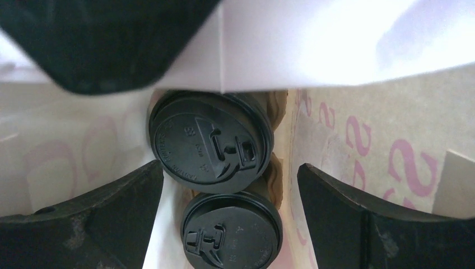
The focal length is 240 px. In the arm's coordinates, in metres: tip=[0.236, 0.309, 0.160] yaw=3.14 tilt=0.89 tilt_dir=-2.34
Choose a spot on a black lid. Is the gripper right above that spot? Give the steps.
Black lid: at (212, 134)
Going straight down, the gripper lands at: (229, 166)
Offset right in the picture ≈ -0.008 m
Offset up in the picture ≈ 0.020 m
Picture right, in the arm's axes = (cos(yaw), sin(yaw)) = (cos(3.14), sin(3.14)) = (-1.000, 0.002)
Picture up, in the arm's axes = (-sin(yaw), cos(yaw)) = (-0.002, -1.000)
Move = offset right × picture right + offset up × picture up = -0.008 × (-1.000, 0.002) + 0.020 × (-0.002, -1.000) = (0.008, -0.020) m
New position = tip + move = (0.236, 0.309) + (0.008, -0.020) = (0.244, 0.289) m
Distance to move = √(0.008² + (-0.020)²) = 0.022 m
Lined up (within 0.02 m)? 0.022 ≥ 0.02, so no
